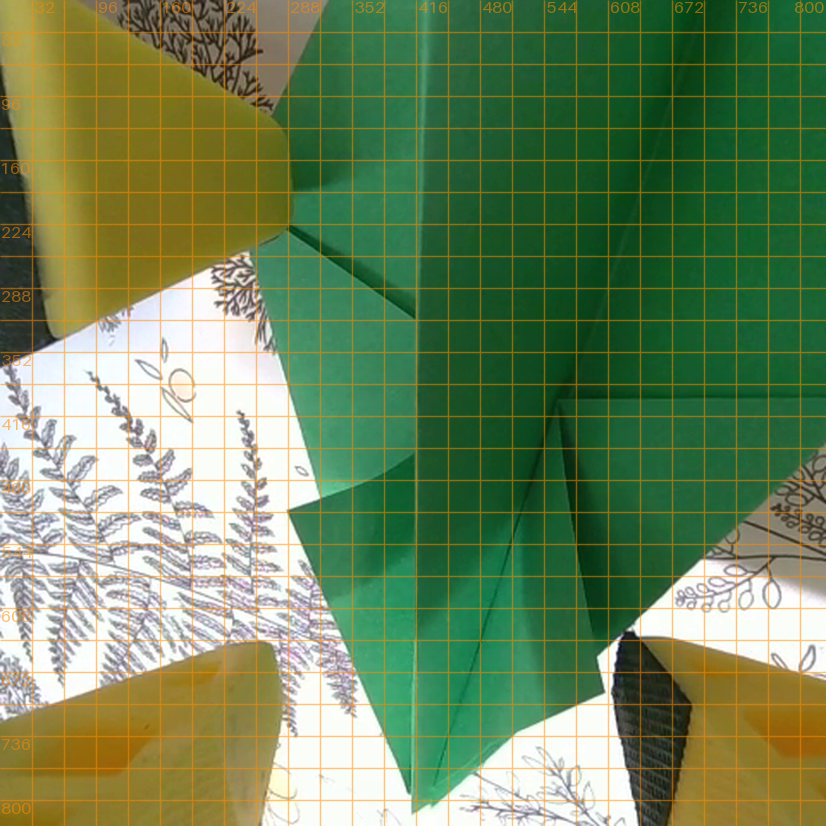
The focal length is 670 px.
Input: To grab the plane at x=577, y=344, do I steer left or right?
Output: right
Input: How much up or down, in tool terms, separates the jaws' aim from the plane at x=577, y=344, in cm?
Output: 3.9 cm up
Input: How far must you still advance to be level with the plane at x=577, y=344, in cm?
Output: 2.5 cm
